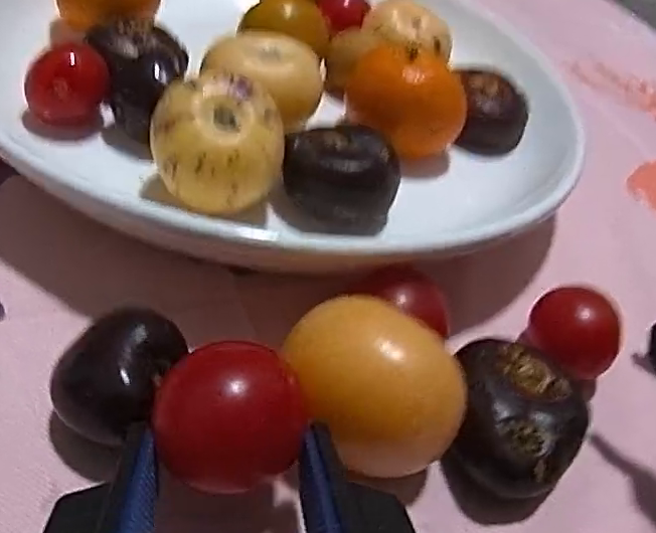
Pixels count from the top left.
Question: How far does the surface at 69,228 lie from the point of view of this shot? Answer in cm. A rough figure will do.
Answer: 18

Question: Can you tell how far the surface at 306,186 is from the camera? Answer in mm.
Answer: 185

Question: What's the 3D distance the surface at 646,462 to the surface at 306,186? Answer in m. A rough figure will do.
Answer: 0.14

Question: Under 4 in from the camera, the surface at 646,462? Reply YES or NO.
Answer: NO

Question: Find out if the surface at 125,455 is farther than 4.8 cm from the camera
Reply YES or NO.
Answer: YES

